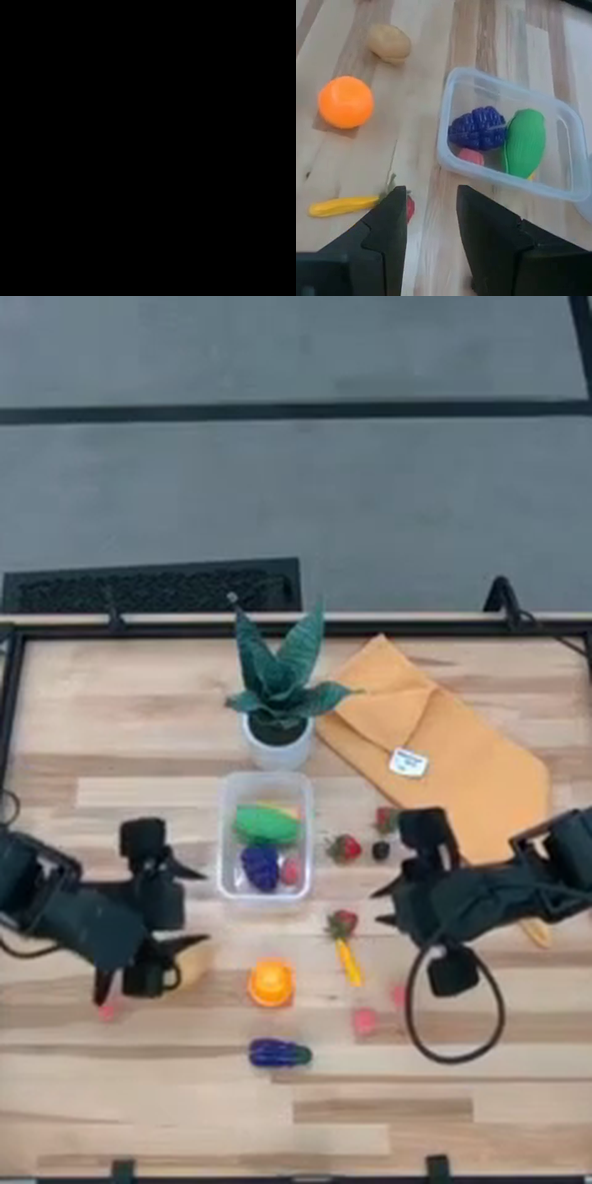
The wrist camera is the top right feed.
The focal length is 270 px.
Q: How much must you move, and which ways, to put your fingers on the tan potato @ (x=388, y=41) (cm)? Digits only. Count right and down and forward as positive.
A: (-3.3, -6.4, +23.9)
